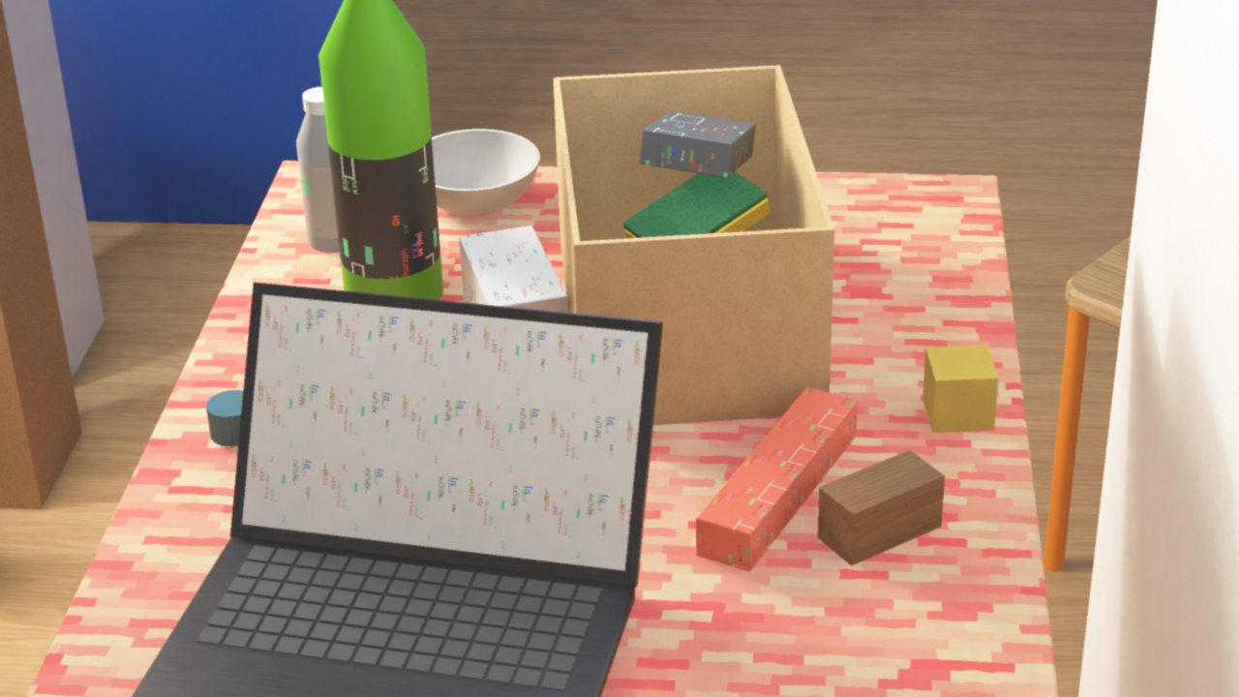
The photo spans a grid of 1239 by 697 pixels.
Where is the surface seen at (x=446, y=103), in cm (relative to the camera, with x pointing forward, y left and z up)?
(444.8, 35.1, 49.9)

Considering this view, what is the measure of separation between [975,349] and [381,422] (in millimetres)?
484

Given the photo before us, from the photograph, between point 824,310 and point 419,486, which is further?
point 824,310

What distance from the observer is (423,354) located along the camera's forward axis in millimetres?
1595

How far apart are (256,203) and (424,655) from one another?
8.522 ft

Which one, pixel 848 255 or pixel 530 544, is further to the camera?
pixel 848 255

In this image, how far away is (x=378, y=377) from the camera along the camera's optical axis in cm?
160.2

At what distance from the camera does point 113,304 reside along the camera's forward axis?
3799mm

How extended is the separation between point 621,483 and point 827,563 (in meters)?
0.17

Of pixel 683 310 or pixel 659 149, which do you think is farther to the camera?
pixel 659 149

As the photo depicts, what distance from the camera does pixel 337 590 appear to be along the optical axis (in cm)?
156.6

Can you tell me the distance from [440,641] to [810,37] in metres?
3.32

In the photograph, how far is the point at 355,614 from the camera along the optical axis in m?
1.54

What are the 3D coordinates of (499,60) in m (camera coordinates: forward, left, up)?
(4.617, 0.252, 0.607)

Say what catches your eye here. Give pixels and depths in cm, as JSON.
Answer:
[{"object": "block", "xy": [880, 507], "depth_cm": 158.4}, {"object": "cap", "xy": [225, 417], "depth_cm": 173.2}]

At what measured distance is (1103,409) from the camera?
11.313 ft

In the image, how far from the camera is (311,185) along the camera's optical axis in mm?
1976

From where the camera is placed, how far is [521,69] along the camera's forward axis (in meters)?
4.58
